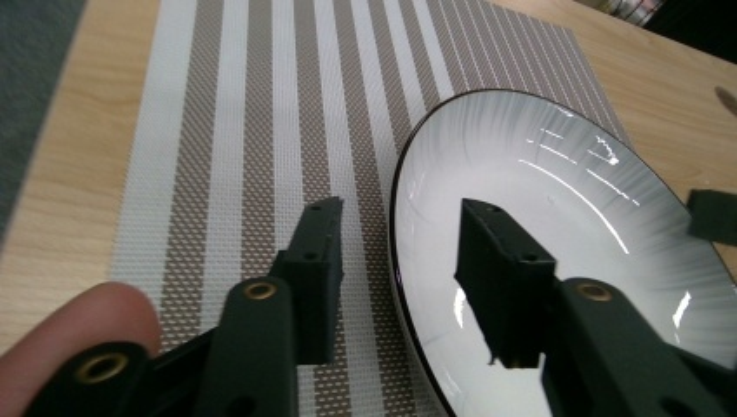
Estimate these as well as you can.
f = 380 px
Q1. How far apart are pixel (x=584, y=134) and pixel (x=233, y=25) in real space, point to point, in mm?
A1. roughly 184 millimetres

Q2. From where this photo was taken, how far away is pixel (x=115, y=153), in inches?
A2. roughly 5.1 inches

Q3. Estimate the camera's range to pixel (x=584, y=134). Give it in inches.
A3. roughly 7.7 inches

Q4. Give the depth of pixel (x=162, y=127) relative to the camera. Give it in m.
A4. roughly 0.139 metres

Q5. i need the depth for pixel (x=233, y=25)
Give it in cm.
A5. roughly 17.5 centimetres

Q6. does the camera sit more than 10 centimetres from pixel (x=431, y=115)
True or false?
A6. true

